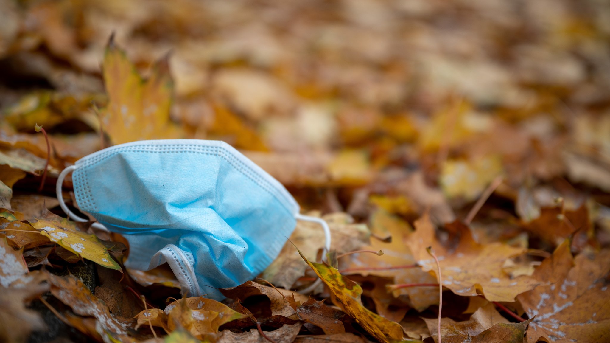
the blue surgical mask at (188,209) tip-to-tip length: 0.174 m
depth reading for the maple leaf at (469,263): 0.303 m
